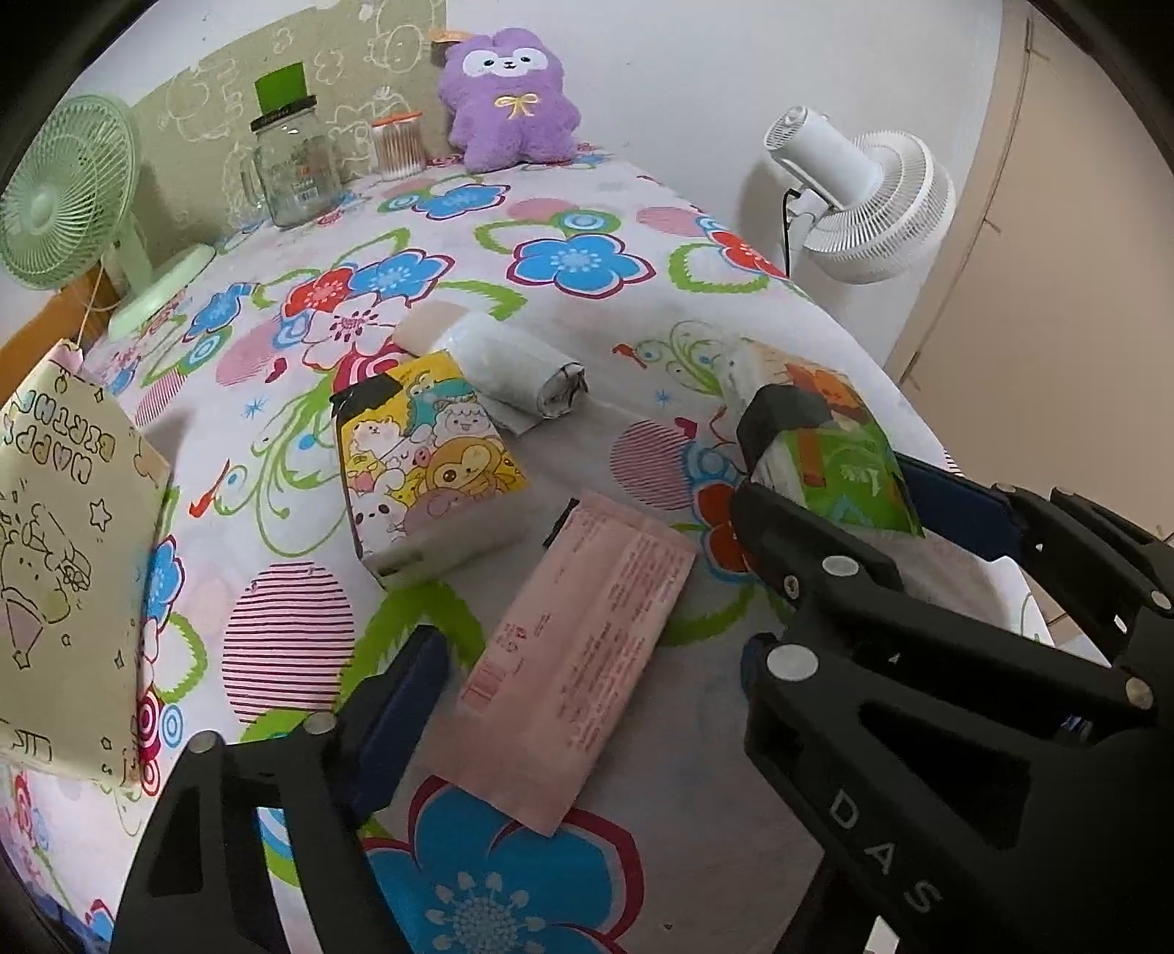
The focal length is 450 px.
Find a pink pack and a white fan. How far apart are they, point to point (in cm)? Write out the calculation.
Pink pack: pixel (548, 690), depth ≈ 10.6 cm
White fan: pixel (874, 210), depth ≈ 41.3 cm
Difference in the image plane ≈ 59.5 cm
Depth difference = 41.3 − 10.6 = 30.7 cm
Straight-line distance = √(difference in the image plane² + depth difference²) = √(59.5² + 30.7²) = 67.0 cm
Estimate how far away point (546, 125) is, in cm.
33.1
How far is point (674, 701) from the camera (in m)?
0.113
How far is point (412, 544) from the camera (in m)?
0.114
